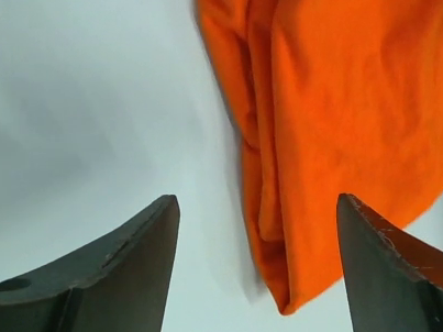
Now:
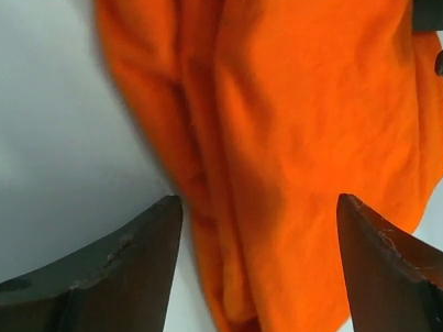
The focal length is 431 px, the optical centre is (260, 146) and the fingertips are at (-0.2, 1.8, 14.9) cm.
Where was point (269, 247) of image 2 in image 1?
[298, 176]
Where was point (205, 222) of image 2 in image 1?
[251, 150]
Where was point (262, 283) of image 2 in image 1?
[290, 204]
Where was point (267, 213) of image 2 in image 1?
[299, 148]
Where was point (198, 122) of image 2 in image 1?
[255, 70]
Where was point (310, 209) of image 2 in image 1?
[334, 158]
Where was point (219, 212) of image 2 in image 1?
[262, 143]
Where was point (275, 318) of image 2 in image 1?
[297, 238]
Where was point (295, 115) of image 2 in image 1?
[327, 78]
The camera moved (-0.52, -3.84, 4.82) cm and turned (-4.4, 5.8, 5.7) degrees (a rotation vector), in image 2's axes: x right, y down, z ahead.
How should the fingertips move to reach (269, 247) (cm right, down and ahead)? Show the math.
Match in image 1: (298, 176)
Lens distortion: small
Without the rotation = (298, 176) rotated by (4.4, -5.8, -5.7) degrees = (255, 141)
Disparity in y = 141 - 247 = -106 px
Pixels from centre = 141 - 146 = -5 px
Depth = (focal length * move down - pixels from centre * move ahead) / disparity = (431 * (-3.84) - (-5) * 4.82) / (-106) = (-1655.04 - (-24.1)) / (-106) = -1630.94 / (-106) = 15.4 cm
Right of the camera = (x - centre x) * depth / focal length = (269 - 260) * 15.4 / 431 = 0.3 cm
Down from the camera = (y - centre y) * depth / focal length = (247 - 146) * 15.4 / 431 = 3.6 cm
From the fingertips = (right, down, depth) - fingertips = (0.3, 3.6, 15.4) - (-0.2, 1.8, 14.9) = (0.5, 1.8, 0.5) cm
Is that point where the fingertips would close? maybe
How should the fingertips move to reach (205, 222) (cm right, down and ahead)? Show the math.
Match in image 1: (251, 150)
Lens distortion: small
Without the rotation = (251, 150) rotated by (4.4, -5.8, -5.7) degrees = (206, 120)
Disparity in y = 120 - 222 = -102 px
Pixels from centre = 120 - 146 = -26 px
Depth = (focal length * move down - pixels from centre * move ahead) / disparity = (431 * (-3.84) - (-26) * 4.82) / (-102) = (-1655.04 - (-125.32)) / (-102) = -1529.72 / (-102) = 15.0 cm
Right of the camera = (x - centre x) * depth / focal length = (205 - 260) * 15.0 / 431 = -1.9 cm
Down from the camera = (y - centre y) * depth / focal length = (222 - 146) * 15.0 / 431 = 2.6 cm
From the fingertips = (right, down, depth) - fingertips = (-1.9, 2.6, 15.0) - (-0.2, 1.8, 14.9) = (-1.7, 0.8, 0.1) cm
Is that point where the fingertips would close? yes
